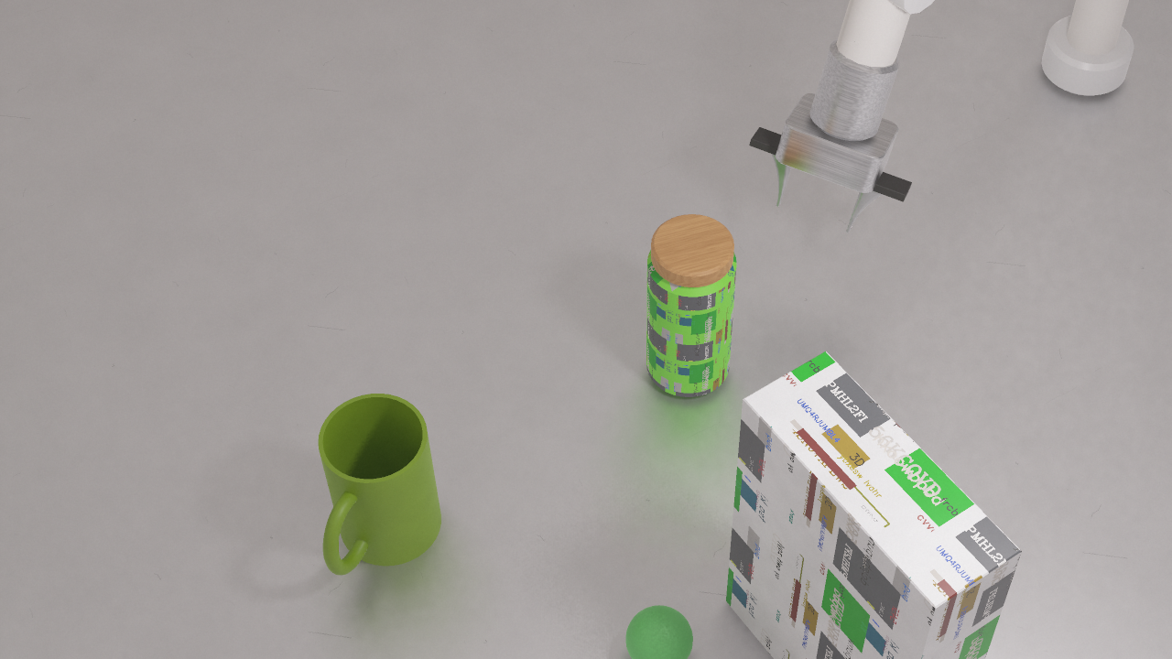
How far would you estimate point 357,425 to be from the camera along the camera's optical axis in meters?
1.12

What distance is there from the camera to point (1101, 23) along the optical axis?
1362mm

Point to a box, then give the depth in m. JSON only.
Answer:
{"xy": [855, 532], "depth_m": 0.900}

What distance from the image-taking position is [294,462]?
1199 millimetres

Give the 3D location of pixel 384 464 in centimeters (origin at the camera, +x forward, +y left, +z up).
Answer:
(116.8, 13.8, -9.3)

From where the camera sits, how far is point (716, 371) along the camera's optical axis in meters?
1.21

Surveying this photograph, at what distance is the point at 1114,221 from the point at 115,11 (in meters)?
0.87

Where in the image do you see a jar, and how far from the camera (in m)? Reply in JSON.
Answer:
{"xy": [689, 305], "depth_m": 1.138}

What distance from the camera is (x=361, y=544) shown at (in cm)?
112.3

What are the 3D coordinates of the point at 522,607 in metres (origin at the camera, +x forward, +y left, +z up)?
(1.123, 0.042, -0.183)

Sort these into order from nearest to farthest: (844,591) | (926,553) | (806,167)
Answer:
(926,553)
(844,591)
(806,167)

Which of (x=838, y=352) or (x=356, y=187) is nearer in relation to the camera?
(x=838, y=352)

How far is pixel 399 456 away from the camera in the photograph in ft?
3.80

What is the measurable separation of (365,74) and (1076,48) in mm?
590

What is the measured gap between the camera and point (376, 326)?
1.27 m

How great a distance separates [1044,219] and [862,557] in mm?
511

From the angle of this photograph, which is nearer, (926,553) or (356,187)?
(926,553)

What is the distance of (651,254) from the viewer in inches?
44.79

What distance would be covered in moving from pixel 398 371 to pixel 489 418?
0.08 meters
